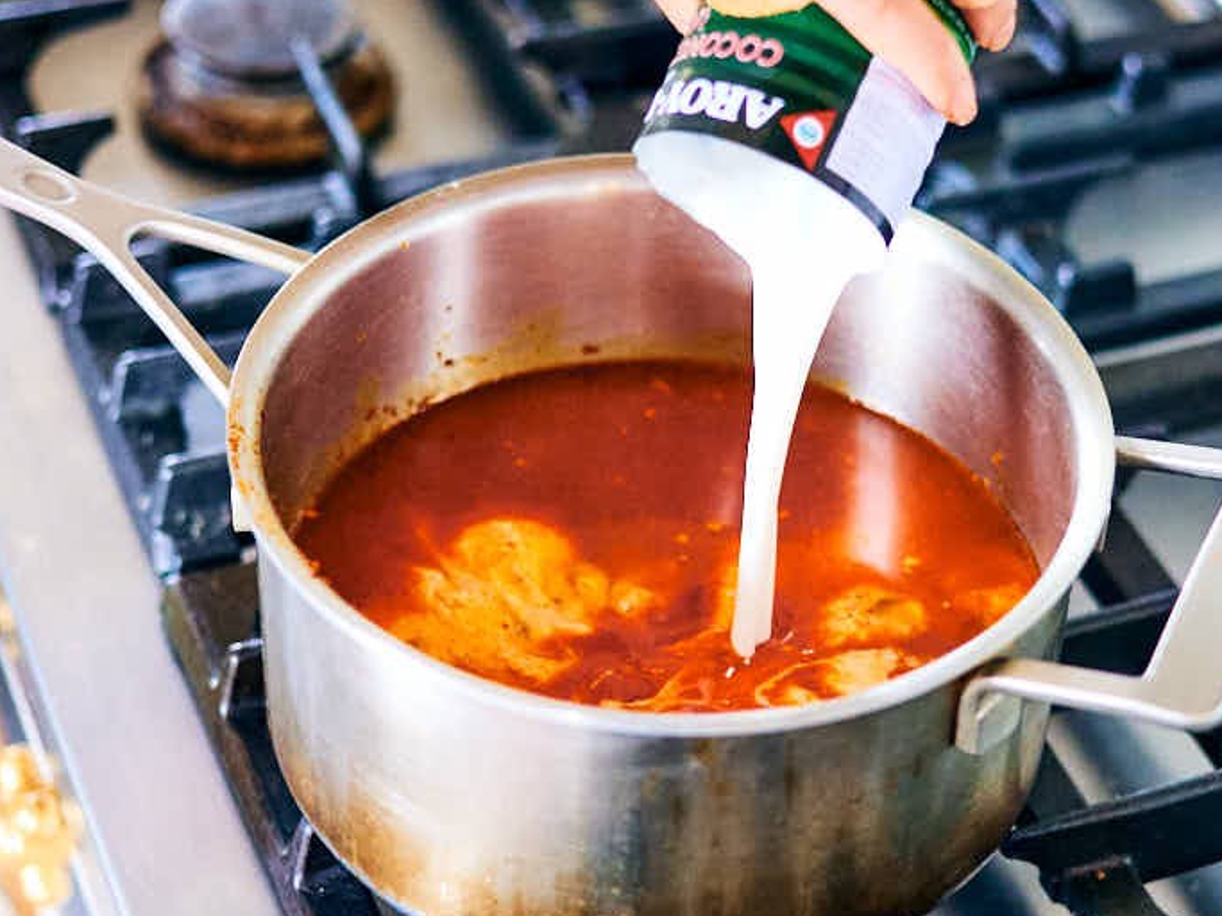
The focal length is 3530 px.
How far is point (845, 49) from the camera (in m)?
0.865
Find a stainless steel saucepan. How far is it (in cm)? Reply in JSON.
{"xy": [551, 770], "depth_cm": 81.8}
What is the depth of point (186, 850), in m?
0.957
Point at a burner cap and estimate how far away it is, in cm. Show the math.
Position in the image: (258, 70)
Edge pixels: (144, 79), (381, 58)
Size in the image = √((381 - 144)² + (79 - 58)²) = 238 px
Physical size ≈ 8.2 cm
Depth = focal length × physical size / size in the image = 3530 × 8.2 / 238 = 121.6 cm
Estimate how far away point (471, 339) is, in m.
1.007
